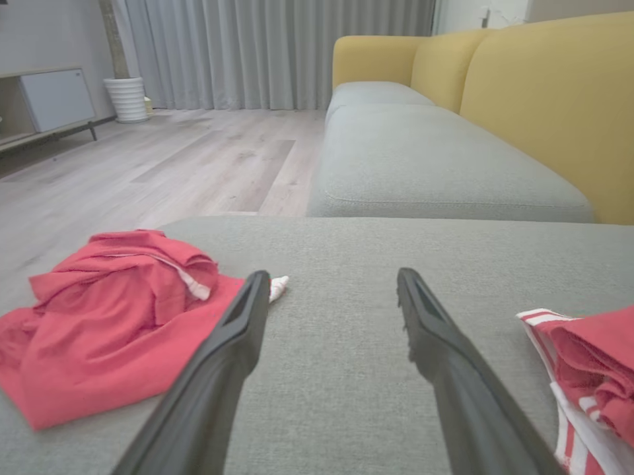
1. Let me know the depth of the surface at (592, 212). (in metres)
0.619 metres
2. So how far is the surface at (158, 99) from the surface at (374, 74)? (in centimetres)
251.6 centimetres
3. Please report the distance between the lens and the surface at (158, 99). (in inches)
147.2 inches
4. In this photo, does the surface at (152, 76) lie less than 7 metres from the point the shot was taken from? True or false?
True
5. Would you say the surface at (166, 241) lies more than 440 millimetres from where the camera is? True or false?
False
